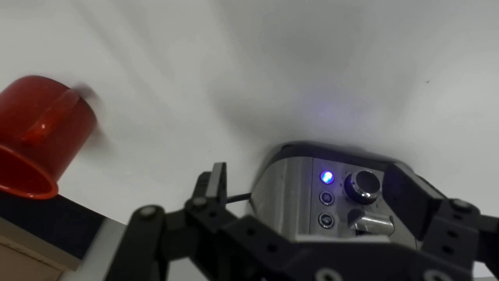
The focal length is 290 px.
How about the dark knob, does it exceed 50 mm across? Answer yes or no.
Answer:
No
